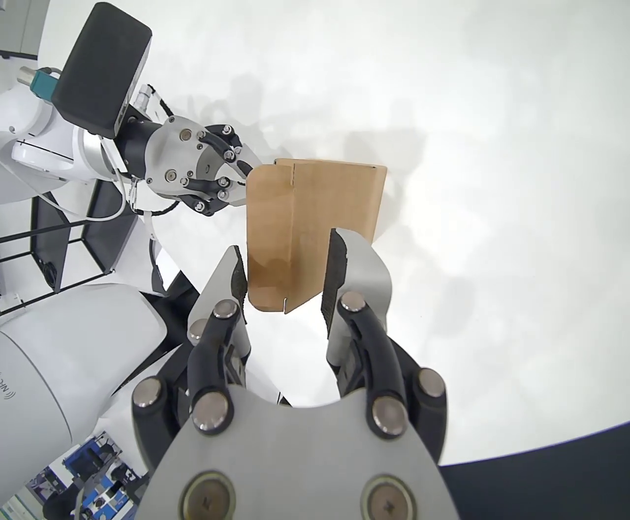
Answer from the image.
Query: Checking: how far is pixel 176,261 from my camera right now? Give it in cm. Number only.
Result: 40
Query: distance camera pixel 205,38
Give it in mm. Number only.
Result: 255
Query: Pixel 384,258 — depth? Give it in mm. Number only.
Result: 257
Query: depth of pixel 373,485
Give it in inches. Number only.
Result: 2
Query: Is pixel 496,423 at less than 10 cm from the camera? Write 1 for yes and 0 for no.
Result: 0
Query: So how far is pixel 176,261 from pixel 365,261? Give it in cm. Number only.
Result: 38
